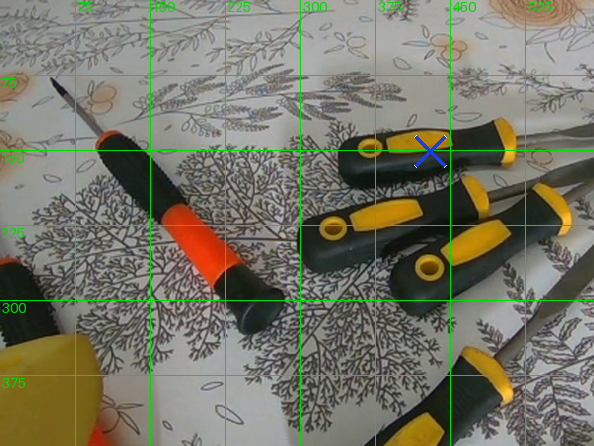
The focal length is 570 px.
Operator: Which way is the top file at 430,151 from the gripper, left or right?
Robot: right
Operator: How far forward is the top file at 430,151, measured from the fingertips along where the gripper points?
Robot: 4.1 inches
